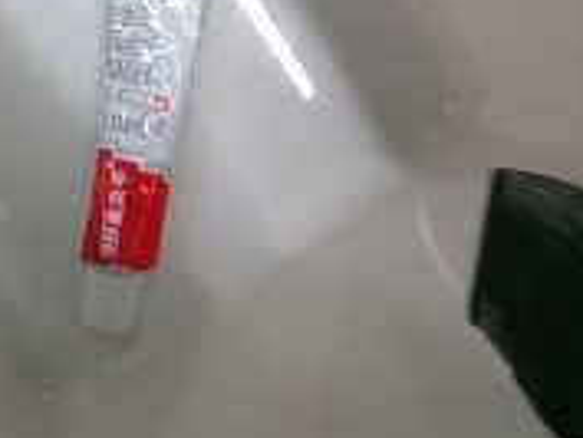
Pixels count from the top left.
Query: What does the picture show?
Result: A silvery-white and red tube with a whitish cap lies on a smooth pale surface, with a dark gripper part at the right edge.
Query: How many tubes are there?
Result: Just one.
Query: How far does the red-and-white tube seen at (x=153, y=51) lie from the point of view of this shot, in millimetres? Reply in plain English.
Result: The range from the camera to the red-and-white tube seen at (x=153, y=51) is 180 mm.
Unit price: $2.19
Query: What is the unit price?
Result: The unit price is $2.19.
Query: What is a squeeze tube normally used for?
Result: It is used to hold and dispense a cream, ointment or paste.
